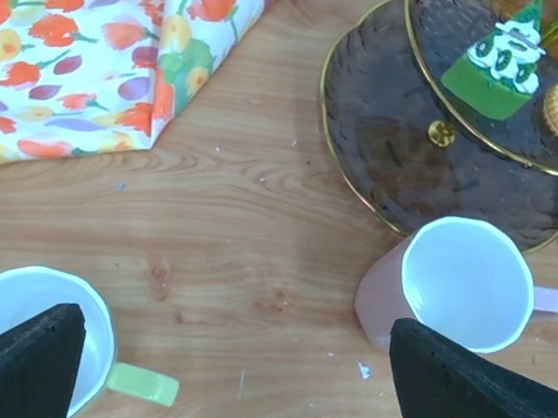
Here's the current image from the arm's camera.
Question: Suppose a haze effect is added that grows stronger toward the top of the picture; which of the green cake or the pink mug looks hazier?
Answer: the green cake

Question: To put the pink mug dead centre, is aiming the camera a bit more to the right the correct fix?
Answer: yes

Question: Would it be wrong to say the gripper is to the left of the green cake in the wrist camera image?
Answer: no

